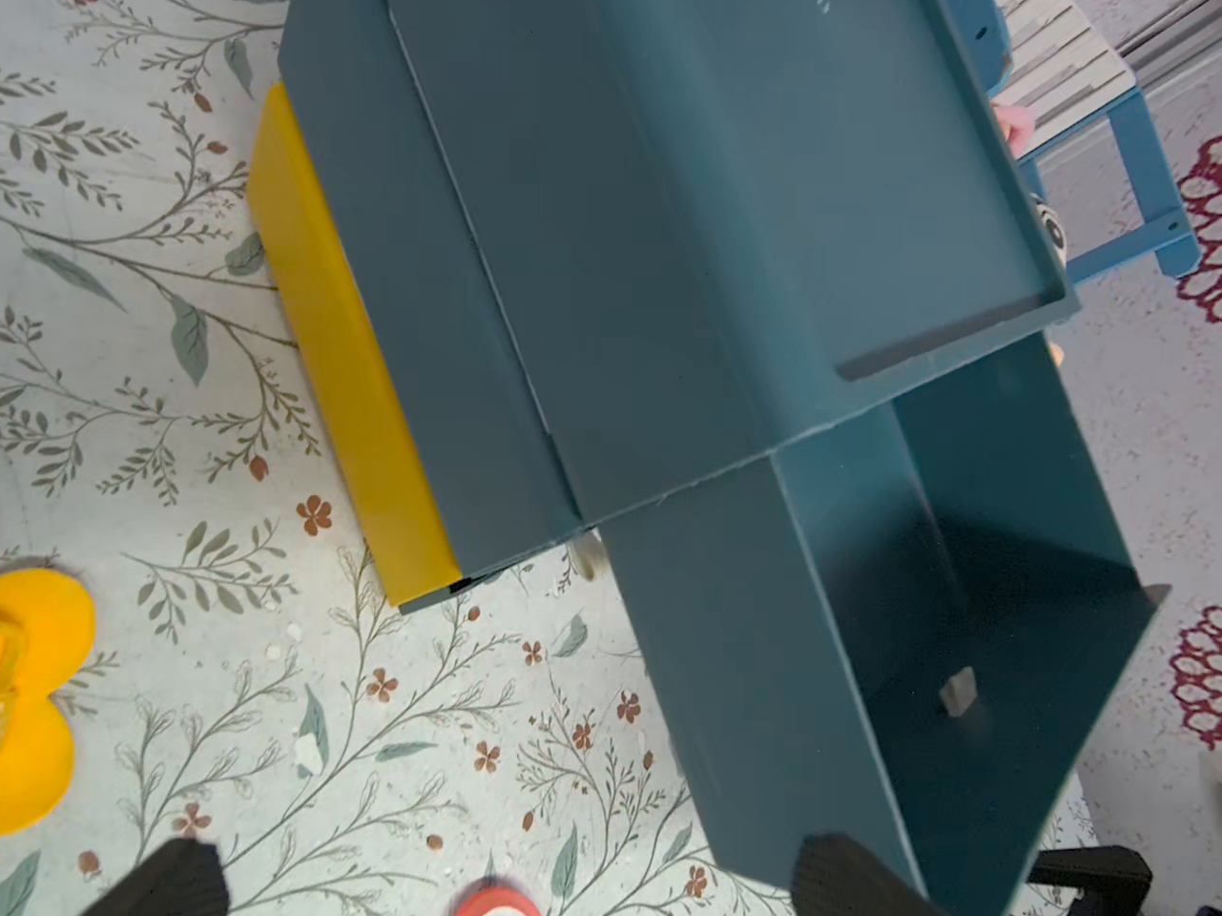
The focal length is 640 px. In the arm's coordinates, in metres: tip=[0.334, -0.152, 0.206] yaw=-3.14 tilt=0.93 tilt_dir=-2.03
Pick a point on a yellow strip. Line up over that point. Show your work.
Yellow strip: at (344, 363)
Spot straight below the gripper: (272, 789)
Error right in the image ~ 0.000 m
Error up in the image ~ 0.154 m
Image right, in the arm's axes = (cos(yaw), sin(yaw)) = (cos(-3.14), sin(-3.14)) = (-1.000, -0.002)
Image up, in the arm's axes = (-sin(yaw), cos(yaw)) = (0.002, -1.000)
Move = error right * image right + error up * image up = 0.000 * (-1.000, -0.002) + 0.154 * (0.002, -1.000) = (0.000, -0.154) m
New position = tip + move = (0.334, -0.152) + (0.000, -0.154) = (0.334, -0.306) m
Length of the move = sqrt(0.000**2 + (-0.154)**2) = 0.154 m
Lined up already (within 0.02 m)? 0.154 >= 0.02, so no
